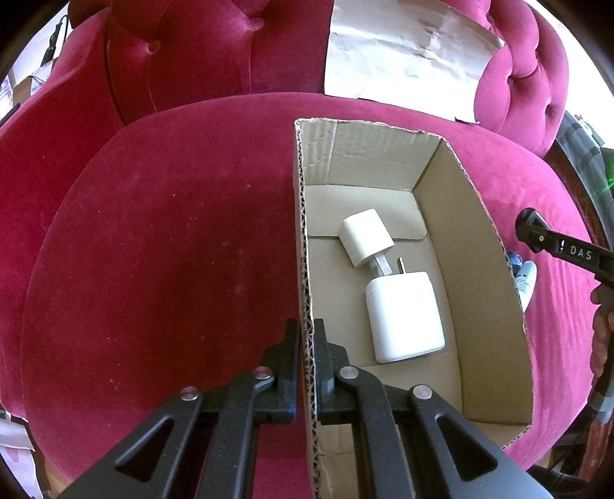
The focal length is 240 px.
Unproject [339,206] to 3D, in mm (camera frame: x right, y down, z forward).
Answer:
(29, -47, 185)

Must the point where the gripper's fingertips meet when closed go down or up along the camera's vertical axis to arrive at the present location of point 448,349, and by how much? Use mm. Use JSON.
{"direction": "down", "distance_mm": 25}

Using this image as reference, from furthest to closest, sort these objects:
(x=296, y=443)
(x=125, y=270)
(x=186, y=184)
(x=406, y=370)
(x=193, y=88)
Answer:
(x=193, y=88) → (x=186, y=184) → (x=125, y=270) → (x=406, y=370) → (x=296, y=443)

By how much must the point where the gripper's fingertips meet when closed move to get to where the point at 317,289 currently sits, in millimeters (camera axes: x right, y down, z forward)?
(9, -19, 25)

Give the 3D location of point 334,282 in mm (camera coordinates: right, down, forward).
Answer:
(20, 11, 158)

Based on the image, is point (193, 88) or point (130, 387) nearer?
point (130, 387)

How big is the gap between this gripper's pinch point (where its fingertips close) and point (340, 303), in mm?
34

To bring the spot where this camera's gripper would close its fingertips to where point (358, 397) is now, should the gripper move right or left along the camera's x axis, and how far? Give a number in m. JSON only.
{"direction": "right", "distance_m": 0.017}

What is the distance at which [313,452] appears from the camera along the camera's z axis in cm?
6.5

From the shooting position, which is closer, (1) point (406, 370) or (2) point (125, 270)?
(1) point (406, 370)

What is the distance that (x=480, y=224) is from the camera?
0.385ft

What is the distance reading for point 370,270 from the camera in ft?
0.534

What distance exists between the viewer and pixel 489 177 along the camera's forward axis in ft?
0.772

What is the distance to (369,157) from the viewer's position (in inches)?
6.56

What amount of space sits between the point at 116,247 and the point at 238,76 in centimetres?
32.3

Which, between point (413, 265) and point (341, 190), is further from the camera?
point (341, 190)

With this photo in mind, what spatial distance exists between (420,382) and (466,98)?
0.490 m

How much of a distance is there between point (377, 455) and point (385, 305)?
0.093m

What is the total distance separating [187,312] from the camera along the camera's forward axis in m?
0.145

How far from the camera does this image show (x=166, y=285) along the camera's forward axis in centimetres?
15.2

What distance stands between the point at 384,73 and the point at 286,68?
16.0cm

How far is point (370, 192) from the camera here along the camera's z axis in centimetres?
19.4

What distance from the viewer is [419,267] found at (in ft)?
0.544

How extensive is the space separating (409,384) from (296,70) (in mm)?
427

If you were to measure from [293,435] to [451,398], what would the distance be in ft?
0.361

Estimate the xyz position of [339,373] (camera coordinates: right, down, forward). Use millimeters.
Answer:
(12, 37, 74)

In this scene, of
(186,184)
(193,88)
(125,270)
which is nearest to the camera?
(125,270)
